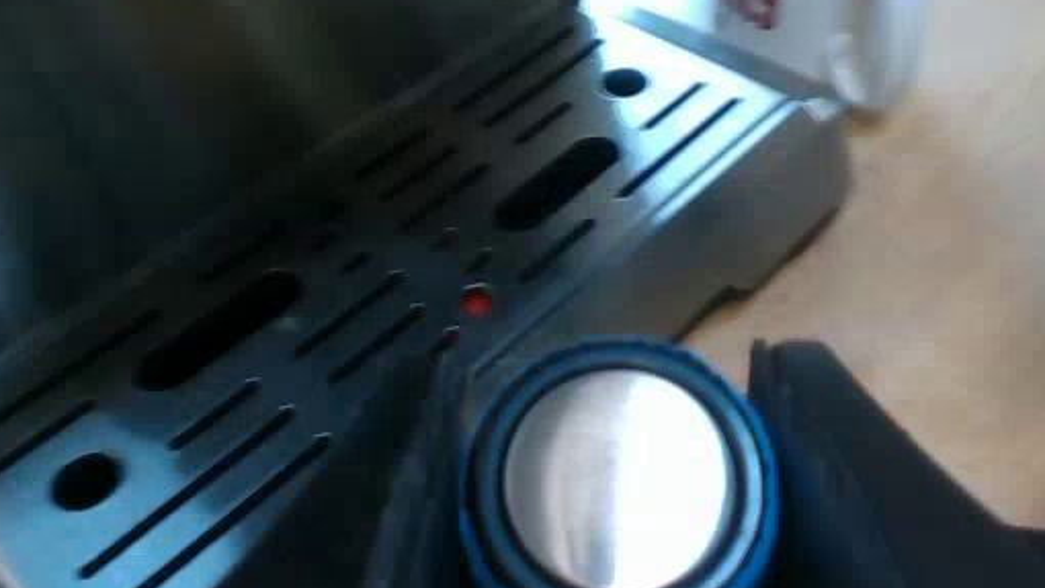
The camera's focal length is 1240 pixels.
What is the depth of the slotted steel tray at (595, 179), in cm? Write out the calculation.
Actual size ~ 28.1 cm
Edge pixels: (5, 557), (758, 80)
Size in pixels = sqrt((758 - 5)**2 + (557 - 80)**2) = 891 px
Distance from the camera = focal length * actual size / size in pixels = 1240 * 28.1 / 891 = 39.1 cm
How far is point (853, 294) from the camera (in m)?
0.447
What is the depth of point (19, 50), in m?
0.334
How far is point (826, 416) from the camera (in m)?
0.098
